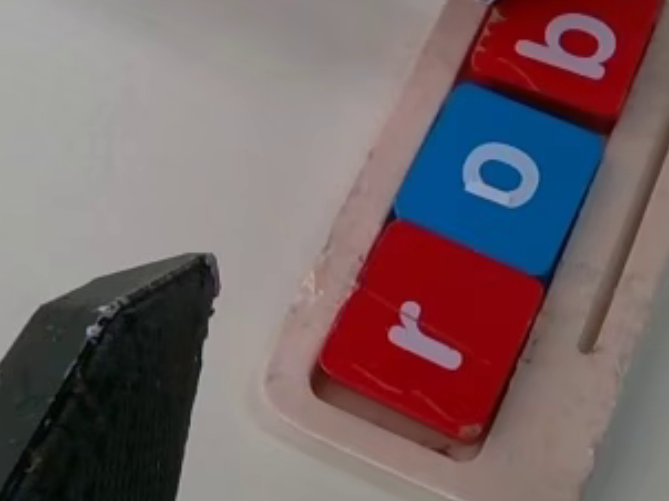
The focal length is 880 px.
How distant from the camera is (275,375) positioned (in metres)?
0.157

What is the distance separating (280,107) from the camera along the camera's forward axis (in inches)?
7.13

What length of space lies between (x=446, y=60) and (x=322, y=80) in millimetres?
26

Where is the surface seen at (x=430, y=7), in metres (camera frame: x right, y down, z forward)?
(0.021, -0.052, 0.184)

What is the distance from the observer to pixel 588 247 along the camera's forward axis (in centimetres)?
15.7

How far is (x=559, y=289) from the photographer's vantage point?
15.5 centimetres

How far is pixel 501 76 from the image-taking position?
6.57 inches

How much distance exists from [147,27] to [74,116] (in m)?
0.025

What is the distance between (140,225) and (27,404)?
0.354 ft

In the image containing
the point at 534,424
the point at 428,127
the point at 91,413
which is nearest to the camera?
the point at 91,413

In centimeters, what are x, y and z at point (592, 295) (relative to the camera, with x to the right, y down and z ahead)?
(4.6, 0.8, 15.4)

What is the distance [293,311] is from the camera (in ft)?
0.528

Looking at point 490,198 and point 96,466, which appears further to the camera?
point 490,198

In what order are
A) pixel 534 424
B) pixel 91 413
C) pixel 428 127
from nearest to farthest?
pixel 91 413 < pixel 534 424 < pixel 428 127

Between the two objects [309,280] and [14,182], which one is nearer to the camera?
[309,280]

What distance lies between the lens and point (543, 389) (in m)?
0.149

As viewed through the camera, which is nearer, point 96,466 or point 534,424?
point 96,466

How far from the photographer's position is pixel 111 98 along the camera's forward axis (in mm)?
187

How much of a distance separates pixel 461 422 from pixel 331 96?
73 millimetres

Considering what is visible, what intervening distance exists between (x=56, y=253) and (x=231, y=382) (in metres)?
0.044

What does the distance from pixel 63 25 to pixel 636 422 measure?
0.143m

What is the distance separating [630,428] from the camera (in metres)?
0.150

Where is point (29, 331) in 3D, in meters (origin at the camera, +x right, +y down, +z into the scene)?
(-0.026, 0.007, 0.079)
